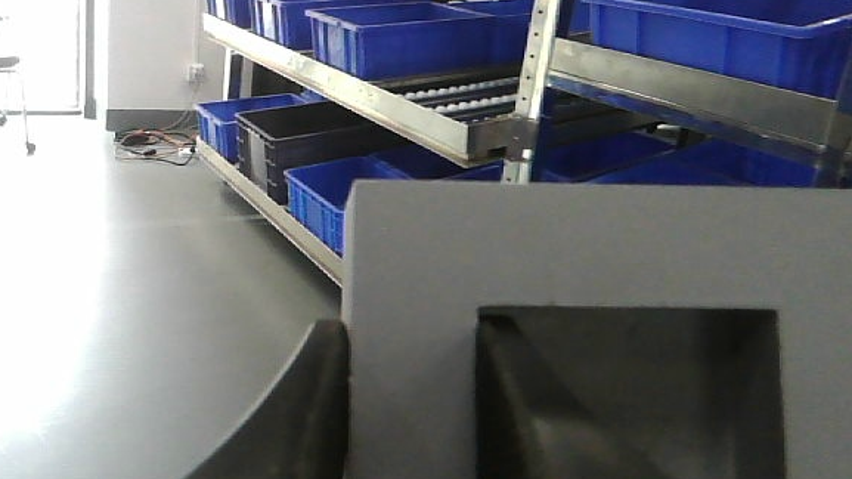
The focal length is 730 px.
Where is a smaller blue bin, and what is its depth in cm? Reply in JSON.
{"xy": [374, 42], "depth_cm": 199.1}
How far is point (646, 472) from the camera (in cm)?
7.6
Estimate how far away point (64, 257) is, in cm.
244.0
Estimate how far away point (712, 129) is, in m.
1.271
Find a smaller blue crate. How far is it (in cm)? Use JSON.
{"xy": [312, 207], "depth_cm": 229.5}
